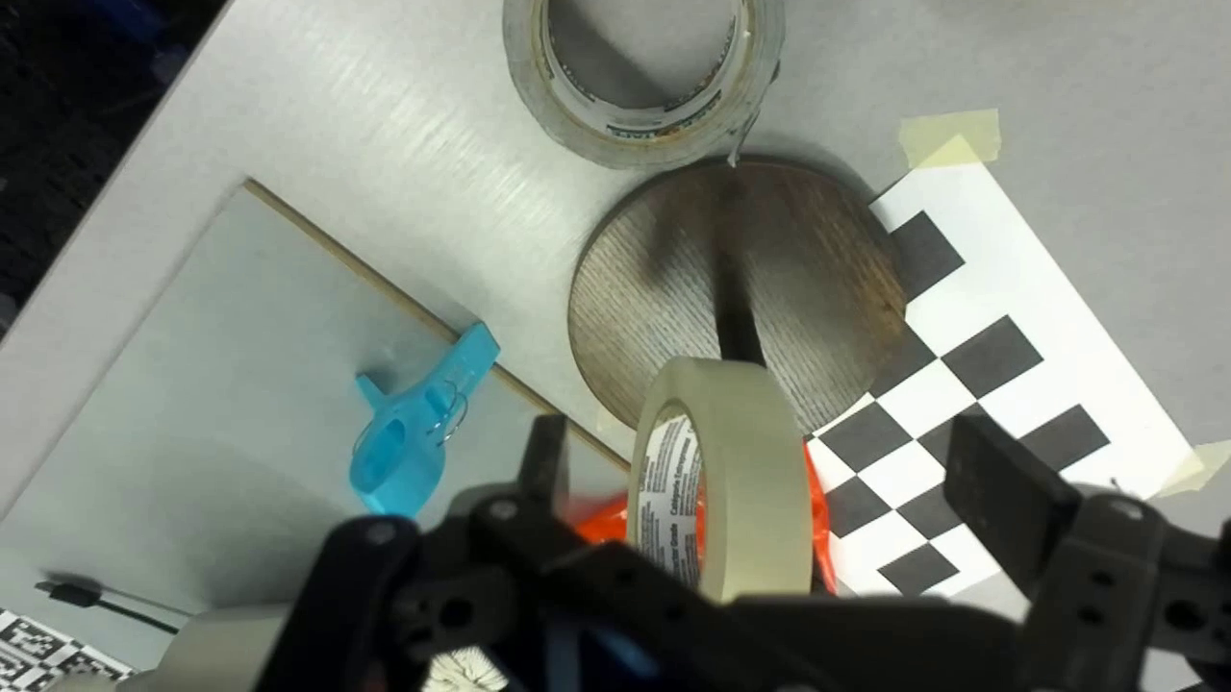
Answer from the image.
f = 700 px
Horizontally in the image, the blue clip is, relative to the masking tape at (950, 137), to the left.
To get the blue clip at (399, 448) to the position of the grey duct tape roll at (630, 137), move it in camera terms 10.3 cm right, 13.1 cm up and 2.9 cm back.
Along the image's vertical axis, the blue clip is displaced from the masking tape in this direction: down.
